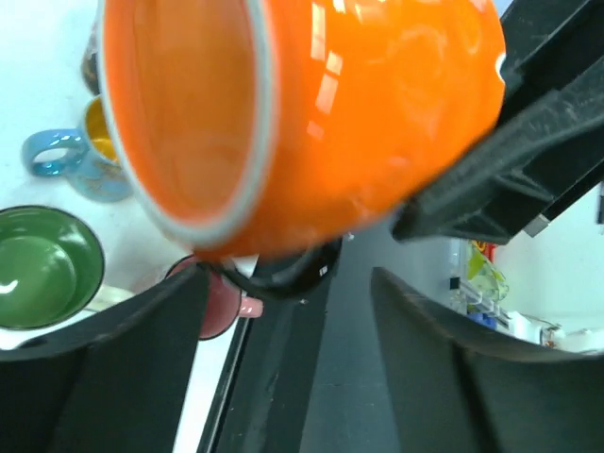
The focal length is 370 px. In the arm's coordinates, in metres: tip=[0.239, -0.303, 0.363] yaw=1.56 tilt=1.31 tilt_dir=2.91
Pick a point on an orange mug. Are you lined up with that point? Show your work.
Orange mug: pixel (276, 123)
Going straight down, the gripper lands at: (287, 273)
Gap right in the picture ≈ -0.052 m
Gap up in the picture ≈ 0.011 m
Picture right, in the arm's axes = (cos(yaw), sin(yaw)) = (cos(1.56), sin(1.56)) = (0.011, 1.000)
Picture up, in the arm's axes = (-sin(yaw), cos(yaw)) = (-1.000, 0.011)
Move = gap right * picture right + gap up * picture up = -0.052 * (0.011, 1.000) + 0.011 * (-1.000, 0.011) = (-0.012, -0.052) m
New position = tip + move = (0.239, -0.303) + (-0.012, -0.052) = (0.227, -0.355) m
Length of the move = sqrt((-0.012)^2 + (-0.052)^2) = 0.053 m
Lined up (within 0.02 m)? 0.053 >= 0.02, so no
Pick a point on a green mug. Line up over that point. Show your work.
Green mug: pixel (51, 254)
Going straight down, the gripper lands at: (287, 273)
Gap right in the picture ≈ -0.062 m
Gap up in the picture ≈ 0.068 m
Picture right, in the arm's axes = (cos(yaw), sin(yaw)) = (cos(1.56), sin(1.56)) = (0.011, 1.000)
Picture up, in the arm's axes = (-sin(yaw), cos(yaw)) = (-1.000, 0.011)
Move = gap right * picture right + gap up * picture up = -0.062 * (0.011, 1.000) + 0.068 * (-1.000, 0.011) = (-0.069, -0.061) m
New position = tip + move = (0.239, -0.303) + (-0.069, -0.061) = (0.170, -0.364) m
Length of the move = sqrt((-0.069)^2 + (-0.061)^2) = 0.092 m
Lined up to begin with (within 0.02 m)? 0.092 >= 0.02, so no
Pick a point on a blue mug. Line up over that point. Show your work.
Blue mug: pixel (89, 164)
Going straight down, the gripper lands at: (287, 273)
Gap right in the picture ≈ -0.054 m
Gap up in the picture ≈ 0.144 m
Picture right, in the arm's axes = (cos(yaw), sin(yaw)) = (cos(1.56), sin(1.56)) = (0.011, 1.000)
Picture up, in the arm's axes = (-sin(yaw), cos(yaw)) = (-1.000, 0.011)
Move = gap right * picture right + gap up * picture up = -0.054 * (0.011, 1.000) + 0.144 * (-1.000, 0.011) = (-0.145, -0.052) m
New position = tip + move = (0.239, -0.303) + (-0.145, -0.052) = (0.094, -0.355) m
Length of the move = sqrt((-0.145)^2 + (-0.052)^2) = 0.154 m
Lined up to begin with (within 0.02 m)? 0.154 >= 0.02, so no
